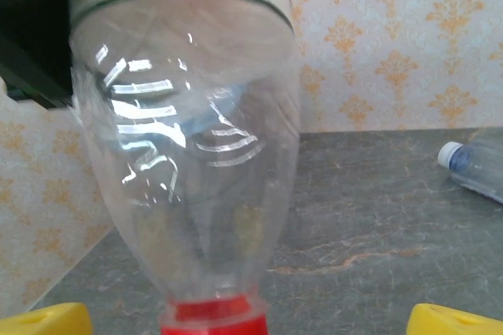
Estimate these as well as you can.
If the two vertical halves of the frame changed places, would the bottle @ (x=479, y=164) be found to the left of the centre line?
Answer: yes
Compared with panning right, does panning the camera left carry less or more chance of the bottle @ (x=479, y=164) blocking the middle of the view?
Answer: less
